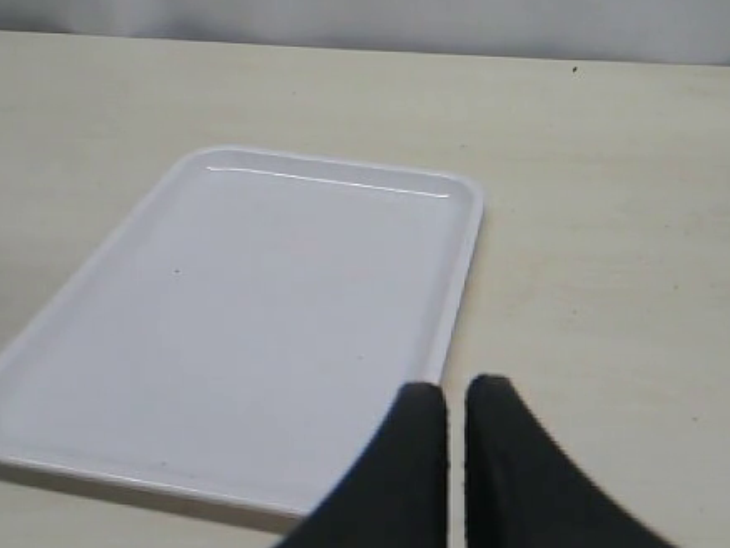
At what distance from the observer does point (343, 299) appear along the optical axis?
431mm

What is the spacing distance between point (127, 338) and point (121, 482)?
0.302 feet

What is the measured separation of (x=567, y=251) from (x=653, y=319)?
6.9 centimetres

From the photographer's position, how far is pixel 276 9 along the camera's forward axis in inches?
27.15

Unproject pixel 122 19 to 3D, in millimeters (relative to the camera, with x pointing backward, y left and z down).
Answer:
(-720, 207, -219)

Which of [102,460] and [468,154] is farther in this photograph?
[468,154]

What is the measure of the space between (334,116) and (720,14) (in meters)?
0.318

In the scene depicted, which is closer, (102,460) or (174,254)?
(102,460)

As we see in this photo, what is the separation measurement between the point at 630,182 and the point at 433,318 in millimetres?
188

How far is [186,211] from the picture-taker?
0.499 metres

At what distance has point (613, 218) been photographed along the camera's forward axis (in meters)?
0.484

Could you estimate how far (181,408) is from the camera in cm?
37.4

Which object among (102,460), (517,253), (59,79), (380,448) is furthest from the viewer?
(59,79)

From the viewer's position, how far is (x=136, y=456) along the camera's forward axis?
0.355m

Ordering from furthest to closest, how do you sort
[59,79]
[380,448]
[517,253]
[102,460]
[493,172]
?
[59,79], [493,172], [517,253], [102,460], [380,448]

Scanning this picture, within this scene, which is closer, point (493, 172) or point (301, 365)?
point (301, 365)

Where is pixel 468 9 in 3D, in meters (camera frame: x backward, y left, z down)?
(-0.661, -0.084, -0.216)

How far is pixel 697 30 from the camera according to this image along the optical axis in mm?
643

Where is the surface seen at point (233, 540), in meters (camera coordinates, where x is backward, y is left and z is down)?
(-0.322, 0.050, 0.101)

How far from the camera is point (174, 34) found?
0.721m

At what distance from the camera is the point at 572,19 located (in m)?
0.653

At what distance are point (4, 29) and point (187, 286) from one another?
1.432 ft

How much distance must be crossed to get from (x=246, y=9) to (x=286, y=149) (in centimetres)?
20.0
